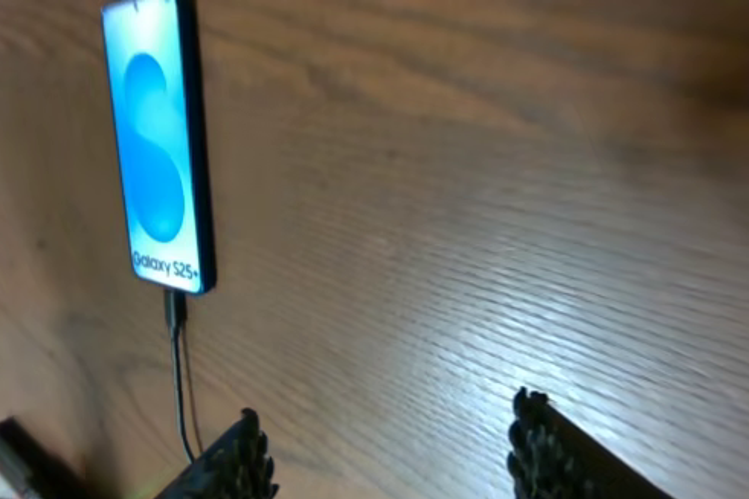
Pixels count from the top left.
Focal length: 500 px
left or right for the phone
left
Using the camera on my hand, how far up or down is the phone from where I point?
up: 8.2 centimeters
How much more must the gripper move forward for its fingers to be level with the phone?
20.7 centimeters
